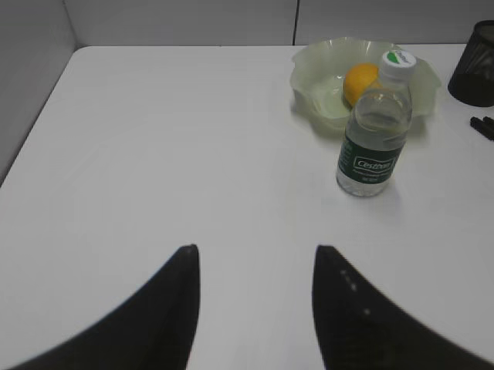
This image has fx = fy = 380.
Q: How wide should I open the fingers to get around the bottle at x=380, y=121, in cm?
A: 5.9
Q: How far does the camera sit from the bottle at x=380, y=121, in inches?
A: 15.0
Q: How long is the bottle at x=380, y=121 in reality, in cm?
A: 17.1
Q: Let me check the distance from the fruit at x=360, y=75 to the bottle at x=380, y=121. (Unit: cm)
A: 19.3
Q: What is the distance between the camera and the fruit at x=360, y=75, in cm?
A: 54.9
